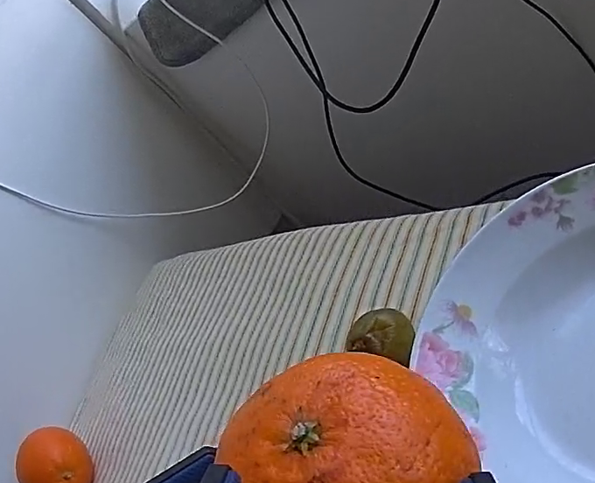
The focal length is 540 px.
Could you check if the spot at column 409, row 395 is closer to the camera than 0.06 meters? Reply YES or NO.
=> NO
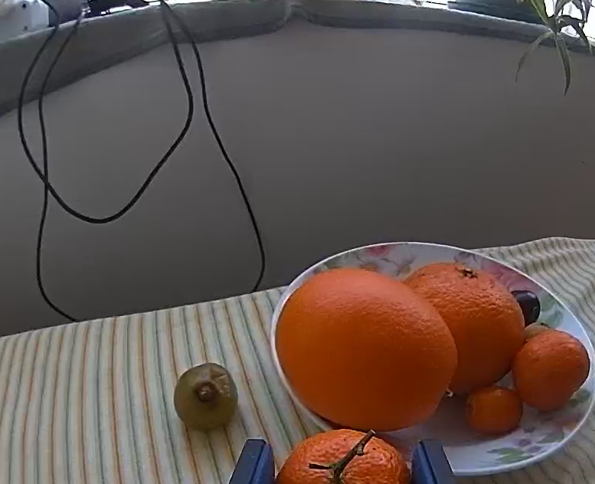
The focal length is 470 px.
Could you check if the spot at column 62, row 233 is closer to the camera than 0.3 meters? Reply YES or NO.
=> NO
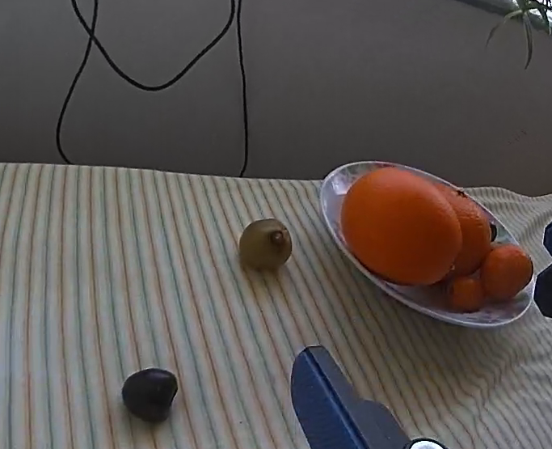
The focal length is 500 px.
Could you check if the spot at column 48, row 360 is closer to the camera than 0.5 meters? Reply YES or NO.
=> YES
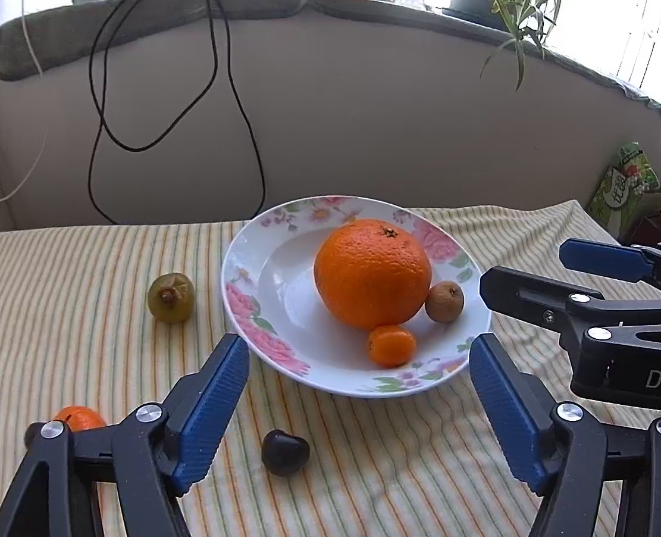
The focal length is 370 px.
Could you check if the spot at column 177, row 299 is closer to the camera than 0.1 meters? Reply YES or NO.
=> NO
